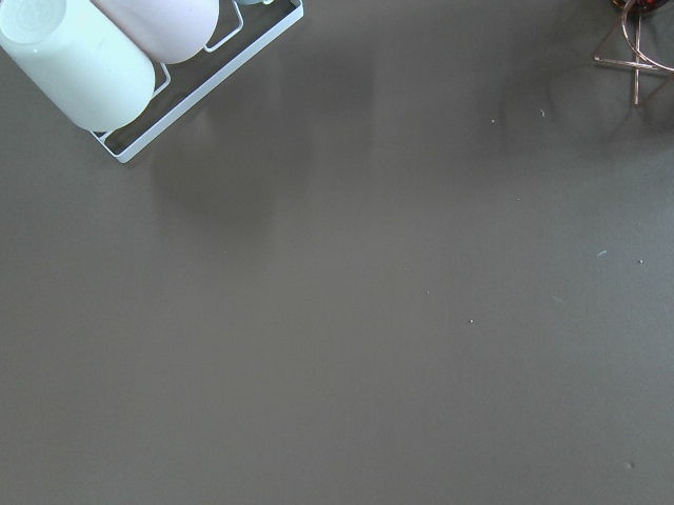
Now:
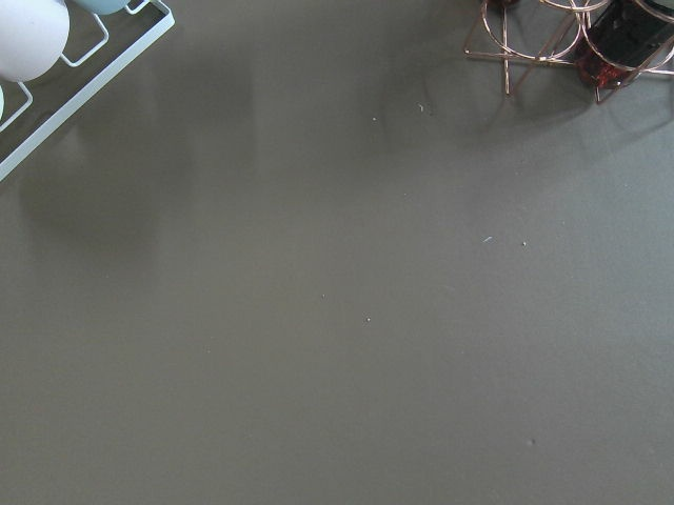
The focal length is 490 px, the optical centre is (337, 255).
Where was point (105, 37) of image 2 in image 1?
[240, 25]
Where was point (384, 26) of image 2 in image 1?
[511, 28]
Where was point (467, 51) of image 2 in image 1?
[596, 57]
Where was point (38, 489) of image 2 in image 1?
[148, 441]
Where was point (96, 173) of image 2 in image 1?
[221, 153]
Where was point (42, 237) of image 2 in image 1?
[169, 209]
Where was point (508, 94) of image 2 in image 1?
[636, 104]
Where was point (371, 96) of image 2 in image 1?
[491, 97]
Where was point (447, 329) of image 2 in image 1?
[550, 340]
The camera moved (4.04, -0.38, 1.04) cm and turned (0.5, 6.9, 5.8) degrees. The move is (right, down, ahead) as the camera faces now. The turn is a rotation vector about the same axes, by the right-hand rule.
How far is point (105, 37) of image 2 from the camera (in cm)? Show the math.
In image 1: (240, 25)
Lens distortion: small
With the camera's turn undone = (240, 25) rotated by (-0.5, -6.9, -5.8) degrees = (154, 37)
Shift in x = 154 - 105 = 49 px
Pixels from centre = 154 - 337 = -183 px
Depth = (focal length * move right - pixels from centre * move ahead) / shift = (490 * 4.04 - (-183) * 1.04) / 49 = (1979.6 - (-190.32)) / 49 = 2169.92 / 49 = 44.3 cm
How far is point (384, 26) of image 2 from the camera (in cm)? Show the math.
In image 1: (511, 28)
Lens distortion: small
With the camera's turn undone = (511, 28) rotated by (-0.5, -6.9, -5.8) degrees = (424, 27)
Shift in x = 424 - 384 = 40 px
Pixels from centre = 424 - 337 = 87 px
Depth = (focal length * move right - pixels from centre * move ahead) / shift = (490 * 4.04 - 87 * 1.04) / 40 = (1979.6 - 90.48) / 40 = 1889.12 / 40 = 47.2 cm
